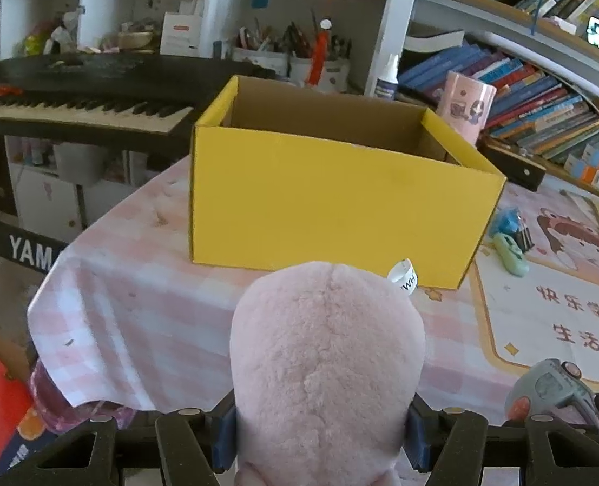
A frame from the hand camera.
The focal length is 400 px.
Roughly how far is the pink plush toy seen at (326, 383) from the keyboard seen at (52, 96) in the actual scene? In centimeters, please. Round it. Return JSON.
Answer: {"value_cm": 85}
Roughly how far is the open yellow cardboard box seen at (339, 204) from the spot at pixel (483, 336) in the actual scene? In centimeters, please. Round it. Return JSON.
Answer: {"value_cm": 16}
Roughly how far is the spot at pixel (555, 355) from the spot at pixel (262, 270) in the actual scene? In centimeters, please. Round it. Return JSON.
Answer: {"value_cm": 27}
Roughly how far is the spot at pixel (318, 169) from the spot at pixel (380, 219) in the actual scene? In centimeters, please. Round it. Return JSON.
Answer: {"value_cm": 6}
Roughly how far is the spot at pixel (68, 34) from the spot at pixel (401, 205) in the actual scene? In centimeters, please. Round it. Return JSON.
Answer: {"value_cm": 112}
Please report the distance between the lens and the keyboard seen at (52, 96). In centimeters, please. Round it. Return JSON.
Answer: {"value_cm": 68}
